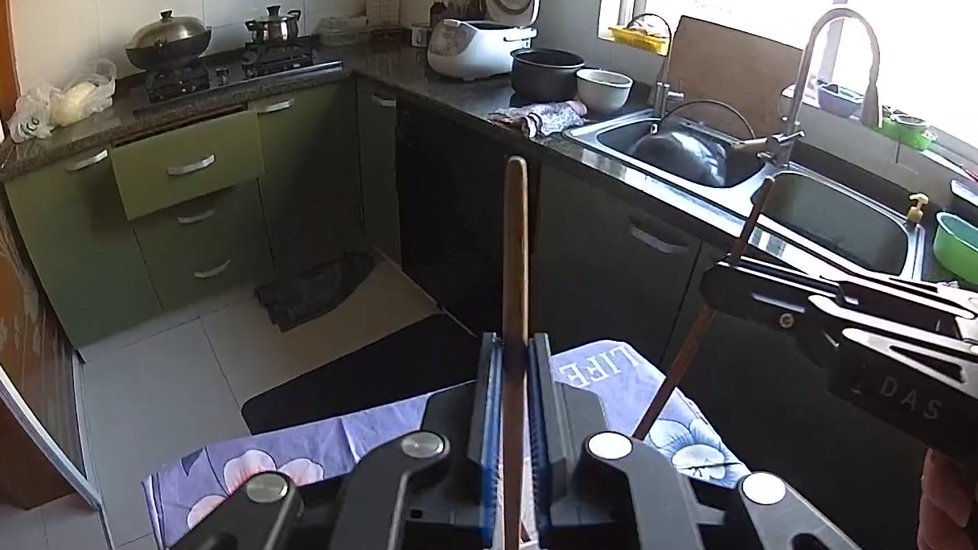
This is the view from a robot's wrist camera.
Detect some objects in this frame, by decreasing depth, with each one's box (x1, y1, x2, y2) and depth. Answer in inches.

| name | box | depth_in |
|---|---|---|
| black floor mat | [255, 252, 376, 331] | 67.2 |
| black floor mat | [242, 314, 479, 434] | 61.6 |
| silver faucet | [652, 39, 684, 117] | 50.0 |
| black pot | [511, 49, 585, 103] | 49.9 |
| white bowl | [576, 68, 633, 114] | 48.3 |
| black pot | [125, 10, 212, 71] | 47.6 |
| stainless steel sink | [567, 113, 924, 278] | 39.7 |
| silver faucet | [773, 6, 881, 164] | 30.6 |

